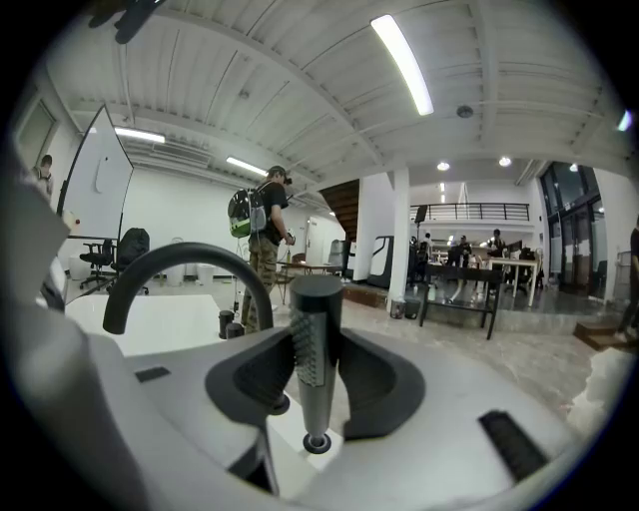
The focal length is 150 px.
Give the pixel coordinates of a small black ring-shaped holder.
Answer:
[317, 442]

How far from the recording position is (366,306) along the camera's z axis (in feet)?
8.47

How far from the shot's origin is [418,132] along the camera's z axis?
1.72 m

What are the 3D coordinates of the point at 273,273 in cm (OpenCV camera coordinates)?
(-43.9, 19.4, 137.4)

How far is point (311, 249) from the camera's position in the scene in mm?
5178

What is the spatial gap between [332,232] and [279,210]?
4481 mm

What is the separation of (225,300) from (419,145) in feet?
14.00

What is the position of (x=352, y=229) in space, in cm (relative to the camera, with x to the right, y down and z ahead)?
(106.8, -78.6, 473.4)

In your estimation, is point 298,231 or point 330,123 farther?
point 298,231

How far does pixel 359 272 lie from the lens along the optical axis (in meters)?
3.08

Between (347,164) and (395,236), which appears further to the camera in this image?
(347,164)

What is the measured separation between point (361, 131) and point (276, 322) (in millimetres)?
2839

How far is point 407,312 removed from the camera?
2073mm

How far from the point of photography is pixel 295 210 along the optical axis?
16.064 ft

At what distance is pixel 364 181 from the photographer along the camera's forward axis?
121.84 inches

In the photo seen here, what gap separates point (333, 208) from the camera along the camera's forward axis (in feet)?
14.82

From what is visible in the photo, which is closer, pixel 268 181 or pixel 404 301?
pixel 268 181

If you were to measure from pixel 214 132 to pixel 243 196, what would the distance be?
80.68 inches
